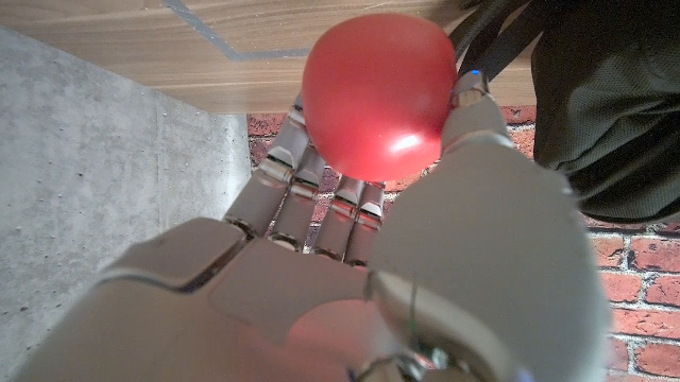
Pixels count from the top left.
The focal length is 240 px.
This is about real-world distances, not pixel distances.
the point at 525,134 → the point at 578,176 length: 36.6 centimeters
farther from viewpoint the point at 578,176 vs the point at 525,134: The point at 525,134
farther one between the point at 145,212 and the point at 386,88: The point at 145,212
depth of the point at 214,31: 26.9 centimeters
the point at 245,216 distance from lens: 9.3 centimeters
